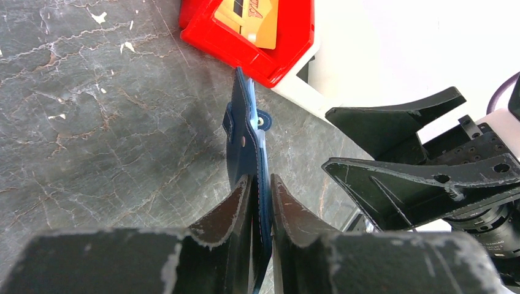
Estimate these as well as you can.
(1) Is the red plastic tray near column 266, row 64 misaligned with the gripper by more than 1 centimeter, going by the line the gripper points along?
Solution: yes
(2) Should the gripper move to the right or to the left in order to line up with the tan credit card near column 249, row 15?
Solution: left
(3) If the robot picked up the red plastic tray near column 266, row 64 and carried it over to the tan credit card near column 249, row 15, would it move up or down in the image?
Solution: up
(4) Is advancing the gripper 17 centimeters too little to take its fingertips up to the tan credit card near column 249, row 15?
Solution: yes
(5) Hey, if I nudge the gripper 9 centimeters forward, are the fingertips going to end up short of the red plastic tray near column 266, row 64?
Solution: yes
